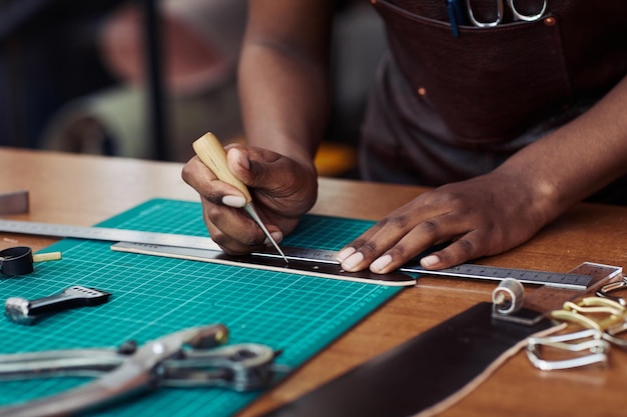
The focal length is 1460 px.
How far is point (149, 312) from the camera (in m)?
1.06
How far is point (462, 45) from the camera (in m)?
1.30
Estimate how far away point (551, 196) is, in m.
1.23
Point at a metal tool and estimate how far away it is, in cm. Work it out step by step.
Position in the image: (226, 176)
Edge pixels: (200, 137), (288, 261)
Apparent size = sqrt((288 - 200)^2 + (261 - 137)^2) = 152 px
Physical size: about 12.0 cm
Depth = focal length * physical size / apparent size = 1460 * 12.0 / 152 = 115.3 cm
